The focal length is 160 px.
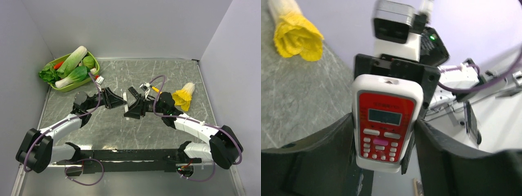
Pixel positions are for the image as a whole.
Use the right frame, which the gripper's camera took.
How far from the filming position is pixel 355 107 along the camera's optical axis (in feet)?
0.41

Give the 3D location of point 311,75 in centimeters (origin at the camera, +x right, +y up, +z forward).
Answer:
(-24.8, 7.4, 49.4)

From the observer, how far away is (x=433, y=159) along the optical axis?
80 millimetres

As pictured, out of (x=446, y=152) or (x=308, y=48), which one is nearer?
(x=446, y=152)

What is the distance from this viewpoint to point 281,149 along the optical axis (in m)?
0.07

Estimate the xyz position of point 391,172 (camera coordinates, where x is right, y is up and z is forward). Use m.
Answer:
(0.000, -0.083, 0.180)

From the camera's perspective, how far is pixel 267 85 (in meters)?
0.36

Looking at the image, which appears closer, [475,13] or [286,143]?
[286,143]

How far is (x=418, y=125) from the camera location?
0.12m

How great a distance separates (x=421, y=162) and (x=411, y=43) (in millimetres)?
137

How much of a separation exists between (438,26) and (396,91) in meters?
0.66

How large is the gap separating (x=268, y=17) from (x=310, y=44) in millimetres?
131

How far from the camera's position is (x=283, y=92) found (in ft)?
1.26

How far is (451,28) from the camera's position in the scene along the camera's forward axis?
666 millimetres

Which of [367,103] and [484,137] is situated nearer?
[367,103]

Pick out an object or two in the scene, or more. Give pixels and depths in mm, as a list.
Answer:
- green light [431, 37]: 249 mm

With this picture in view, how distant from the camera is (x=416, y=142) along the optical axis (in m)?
0.13

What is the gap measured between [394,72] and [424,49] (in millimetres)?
87
